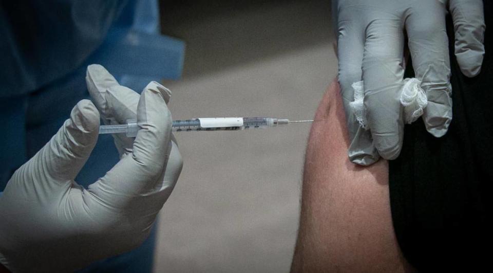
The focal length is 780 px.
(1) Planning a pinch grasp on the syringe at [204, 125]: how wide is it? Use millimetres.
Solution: 7
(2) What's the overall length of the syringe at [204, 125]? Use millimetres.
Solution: 125
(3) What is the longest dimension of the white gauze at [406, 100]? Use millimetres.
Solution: 44
